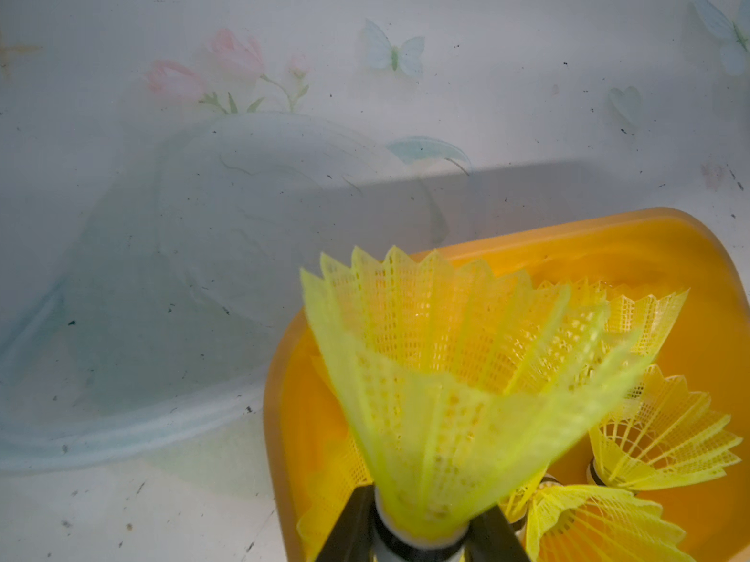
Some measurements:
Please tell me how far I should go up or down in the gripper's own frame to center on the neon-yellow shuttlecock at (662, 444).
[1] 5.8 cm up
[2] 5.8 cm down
[2]

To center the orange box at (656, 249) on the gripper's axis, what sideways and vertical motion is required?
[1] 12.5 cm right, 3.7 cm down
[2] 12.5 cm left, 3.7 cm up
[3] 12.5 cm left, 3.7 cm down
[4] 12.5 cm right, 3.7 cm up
[4]

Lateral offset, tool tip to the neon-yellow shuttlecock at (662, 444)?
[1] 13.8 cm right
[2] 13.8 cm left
[1]

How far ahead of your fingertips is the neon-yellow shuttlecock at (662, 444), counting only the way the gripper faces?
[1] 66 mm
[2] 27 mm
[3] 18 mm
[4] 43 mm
[1]

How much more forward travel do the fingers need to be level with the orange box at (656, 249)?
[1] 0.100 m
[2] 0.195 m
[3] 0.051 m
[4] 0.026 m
[1]

